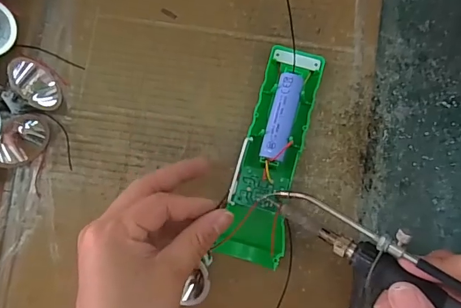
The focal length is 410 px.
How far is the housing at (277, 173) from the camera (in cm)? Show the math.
Edge pixels: (291, 49), (244, 261)
Physical span ≈ 15.7 cm
Span in the image = √((291 − 244)² + (261 − 49)²) = 217 px
Depth = focal length × physical span / span in the image = 410 × 15.7 / 217 = 29.7 cm
